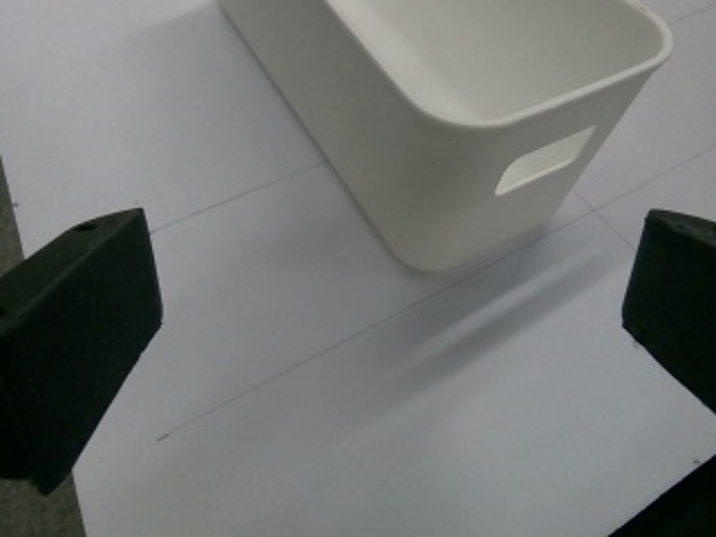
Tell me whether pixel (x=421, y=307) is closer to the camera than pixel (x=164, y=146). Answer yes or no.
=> yes
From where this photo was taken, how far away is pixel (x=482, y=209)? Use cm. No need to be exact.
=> 18 cm
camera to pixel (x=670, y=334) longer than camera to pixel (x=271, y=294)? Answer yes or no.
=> no
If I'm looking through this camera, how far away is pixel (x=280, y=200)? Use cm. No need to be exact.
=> 24 cm
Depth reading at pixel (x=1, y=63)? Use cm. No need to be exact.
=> 29 cm
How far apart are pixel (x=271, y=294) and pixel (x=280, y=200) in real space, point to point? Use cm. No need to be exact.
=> 5 cm
